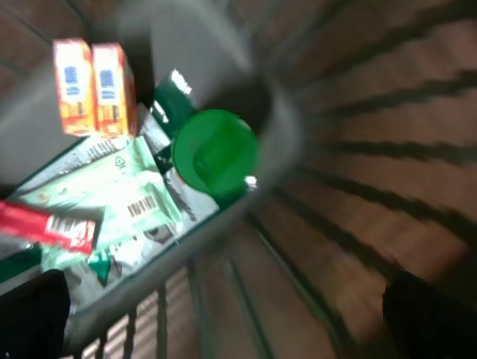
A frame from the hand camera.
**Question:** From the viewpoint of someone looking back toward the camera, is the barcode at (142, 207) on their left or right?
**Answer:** Right

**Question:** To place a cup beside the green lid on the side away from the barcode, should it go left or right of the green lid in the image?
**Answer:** Right

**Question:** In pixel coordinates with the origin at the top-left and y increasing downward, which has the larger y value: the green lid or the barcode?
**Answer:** The barcode

